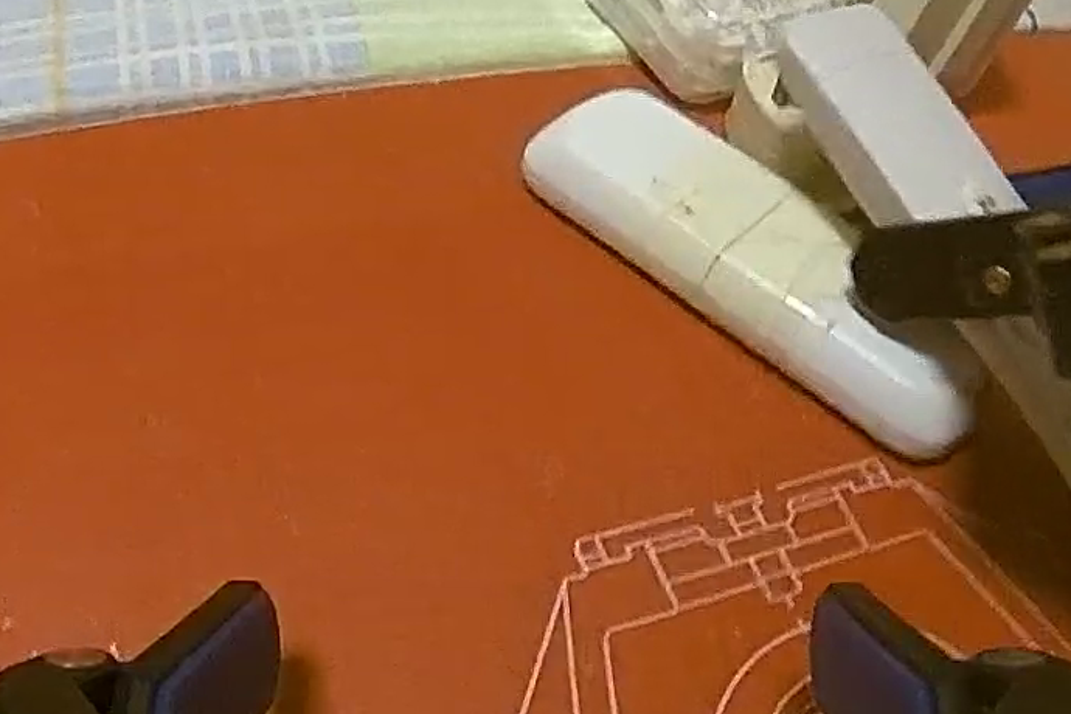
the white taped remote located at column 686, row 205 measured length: 4.4 in
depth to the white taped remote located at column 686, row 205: 9.8 in
